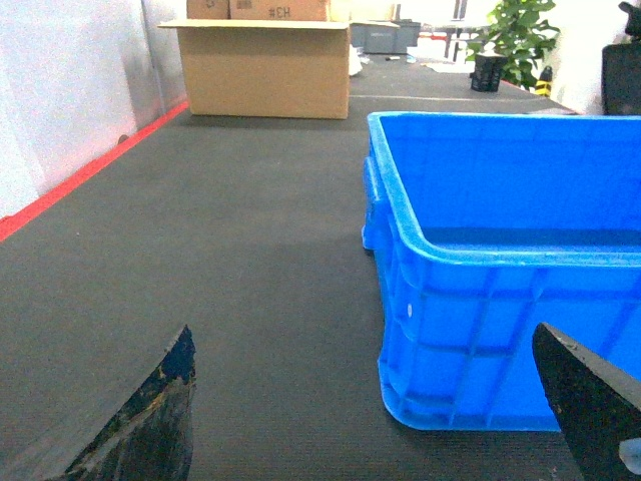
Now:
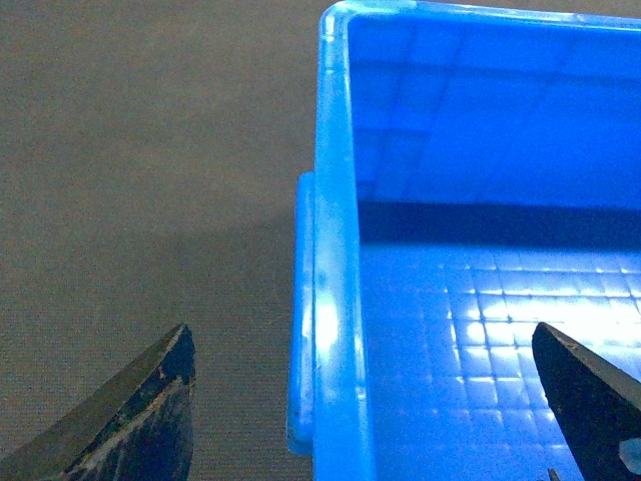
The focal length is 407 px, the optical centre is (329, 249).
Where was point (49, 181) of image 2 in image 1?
[207, 226]
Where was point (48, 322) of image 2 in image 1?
[217, 277]
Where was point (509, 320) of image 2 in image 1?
hidden
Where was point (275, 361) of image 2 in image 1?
[348, 291]
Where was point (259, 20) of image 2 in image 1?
[318, 160]
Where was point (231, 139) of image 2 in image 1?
[309, 208]
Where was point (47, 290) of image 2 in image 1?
[214, 265]
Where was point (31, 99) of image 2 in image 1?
[190, 195]
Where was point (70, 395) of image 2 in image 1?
[234, 303]
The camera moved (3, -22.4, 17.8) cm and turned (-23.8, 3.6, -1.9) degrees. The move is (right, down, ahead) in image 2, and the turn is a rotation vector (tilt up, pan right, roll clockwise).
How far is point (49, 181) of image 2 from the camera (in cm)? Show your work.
In image 1: (207, 226)
Lens distortion: small
Corrected for the turn = (207, 226) rotated by (23.8, -3.6, 1.9) degrees = (165, 33)
Shift in y = 33 - 181 = -148 px
Pixels from centre = 33 - 249 = -216 px
Depth = (focal length * move down - pixels from centre * move ahead) / shift = (407 * (-22.4) - (-216) * 17.8) / (-148) = (-9116.8 - (-3844.8)) / (-148) = -5272 / (-148) = 35.6 cm
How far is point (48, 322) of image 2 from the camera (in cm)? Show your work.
In image 1: (217, 277)
Lens distortion: small
Corrected for the turn = (217, 277) rotated by (23.8, -3.6, 1.9) degrees = (183, 96)
Shift in y = 96 - 322 = -226 px
Pixels from centre = 96 - 249 = -153 px
Depth = (focal length * move down - pixels from centre * move ahead) / shift = (407 * (-22.4) - (-153) * 17.8) / (-226) = (-9116.8 - (-2723.4)) / (-226) = -6393.4 / (-226) = 28.3 cm
